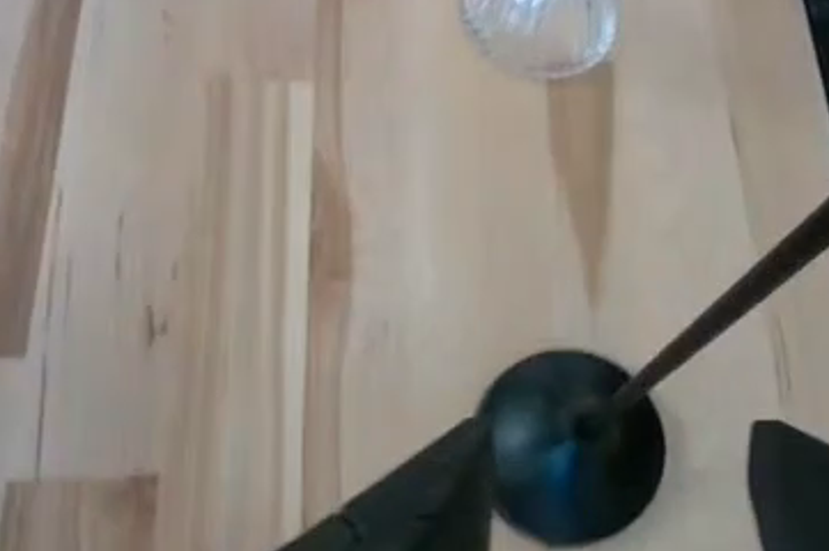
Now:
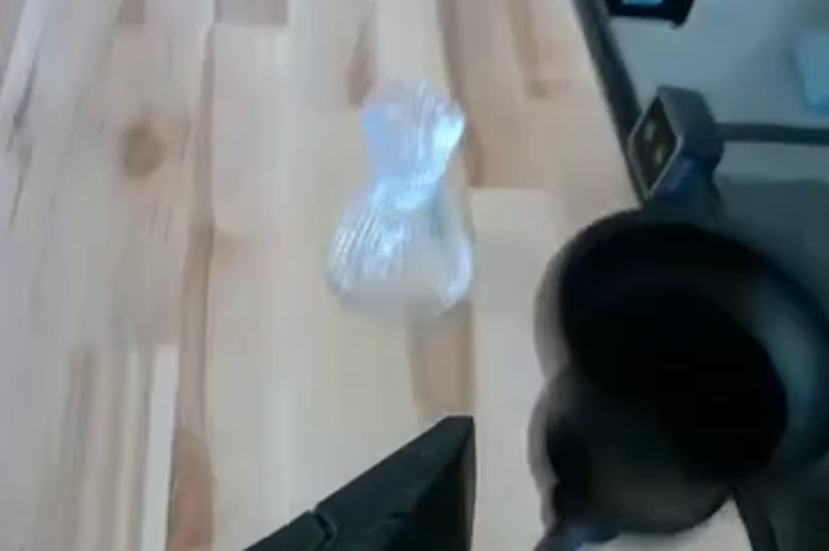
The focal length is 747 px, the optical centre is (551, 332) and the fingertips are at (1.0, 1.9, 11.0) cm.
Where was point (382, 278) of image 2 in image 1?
[522, 29]
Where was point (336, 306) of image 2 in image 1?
[474, 53]
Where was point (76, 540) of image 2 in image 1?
[225, 261]
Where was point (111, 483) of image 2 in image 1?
[254, 209]
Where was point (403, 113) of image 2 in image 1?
out of view
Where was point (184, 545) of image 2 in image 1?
[327, 277]
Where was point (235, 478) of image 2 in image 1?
[372, 221]
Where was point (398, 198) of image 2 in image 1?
out of view
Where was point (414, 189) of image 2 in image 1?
out of view
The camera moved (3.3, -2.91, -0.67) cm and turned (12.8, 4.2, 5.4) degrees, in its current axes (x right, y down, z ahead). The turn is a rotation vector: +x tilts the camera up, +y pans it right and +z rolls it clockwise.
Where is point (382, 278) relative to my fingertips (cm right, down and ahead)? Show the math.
In image 1: (522, 29)
Lens distortion: small
With the camera's turn undone = (522, 29) rotated by (-12.8, -4.2, -5.4) degrees = (451, 215)
Disparity in x = 451 − 382 = 69 px
Pixels from centre = 451 − 551 = -100 px
Depth = (focal length × move right − pixels from centre × move ahead) / disparity = (747 × 3.3 − (-100) × (-0.67)) / 69 = (2465.1 − 67) / 69 = 2398.1 / 69 = 34.8 cm
Right of the camera = (x − centre x) × depth / focal length = (382 − 551) × 34.8 / 747 = -7.9 cm
Down from the camera = (y − centre y) × depth / focal length = (278 − 332) × 34.8 / 747 = -2.5 cm
From the fingertips = (right, down, depth) − fingertips = (-7.9, -2.5, 34.8) − (1.0, 1.9, 11.0) = (-8.9, -4.4, 23.8) cm
Would the fingertips close on that exact spot? no
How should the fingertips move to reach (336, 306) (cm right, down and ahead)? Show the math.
In image 1: (474, 53)
Lens distortion: small
With the camera's turn undone = (474, 53) rotated by (-12.8, -4.2, -5.4) degrees = (406, 240)
Disparity in x = 406 − 336 = 70 px
Pixels from centre = 406 − 551 = -145 px
Depth = (focal length × move right − pixels from centre × move ahead) / disparity = (747 × 3.3 − (-145) × (-0.67)) / 70 = (2465.1 − 97.15) / 70 = 2367.95 / 70 = 33.8 cm
Right of the camera = (x − centre x) × depth / focal length = (336 − 551) × 33.8 / 747 = -9.7 cm
Down from the camera = (y − centre y) × depth / focal length = (306 − 332) × 33.8 / 747 = -1.2 cm
From the fingertips = (right, down, depth) − fingertips = (-9.7, -1.2, 33.8) − (1.0, 1.9, 11.0) = (-10.7, -3.1, 22.8) cm
Would the fingertips close on that exact spot? no
